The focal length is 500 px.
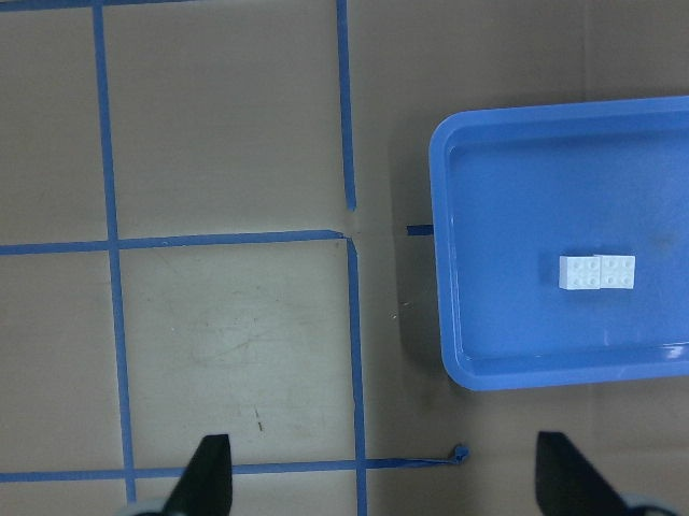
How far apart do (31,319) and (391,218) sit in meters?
0.385

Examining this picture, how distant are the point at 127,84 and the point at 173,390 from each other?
31.6cm

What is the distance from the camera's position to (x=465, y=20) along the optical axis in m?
0.493

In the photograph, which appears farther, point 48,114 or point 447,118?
point 48,114

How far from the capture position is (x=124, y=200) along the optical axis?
1.665 feet

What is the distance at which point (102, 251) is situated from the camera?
20.10 inches

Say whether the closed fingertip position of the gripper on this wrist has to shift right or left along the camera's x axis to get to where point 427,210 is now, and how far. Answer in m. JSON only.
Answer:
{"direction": "right", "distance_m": 0.069}

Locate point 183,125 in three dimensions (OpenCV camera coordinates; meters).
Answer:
(-0.165, -0.136, 0.502)

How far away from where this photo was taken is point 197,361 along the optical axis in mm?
517

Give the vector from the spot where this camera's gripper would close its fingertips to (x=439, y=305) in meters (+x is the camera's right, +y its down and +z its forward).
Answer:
(0.076, -0.013, 0.319)

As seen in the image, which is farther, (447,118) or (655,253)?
(655,253)

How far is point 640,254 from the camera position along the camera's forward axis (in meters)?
0.503

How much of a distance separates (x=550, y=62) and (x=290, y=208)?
0.973ft

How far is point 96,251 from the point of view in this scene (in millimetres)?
511

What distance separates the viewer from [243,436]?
0.521 meters

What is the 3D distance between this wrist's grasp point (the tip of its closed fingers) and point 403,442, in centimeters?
38.6

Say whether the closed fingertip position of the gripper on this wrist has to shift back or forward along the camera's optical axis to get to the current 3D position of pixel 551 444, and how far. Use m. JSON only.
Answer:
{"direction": "back", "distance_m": 0.025}

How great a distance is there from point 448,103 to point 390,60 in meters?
0.072

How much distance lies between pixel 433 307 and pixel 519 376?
105mm

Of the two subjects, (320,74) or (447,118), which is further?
(320,74)

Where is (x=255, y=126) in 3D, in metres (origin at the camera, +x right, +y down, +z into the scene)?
(-0.092, -0.135, 0.502)

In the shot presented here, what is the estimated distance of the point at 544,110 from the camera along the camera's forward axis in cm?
46.3

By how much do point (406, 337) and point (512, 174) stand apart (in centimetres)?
19.6

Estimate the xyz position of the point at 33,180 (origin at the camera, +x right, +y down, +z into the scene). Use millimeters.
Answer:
(-319, -82, 507)

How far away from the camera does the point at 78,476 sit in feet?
1.722
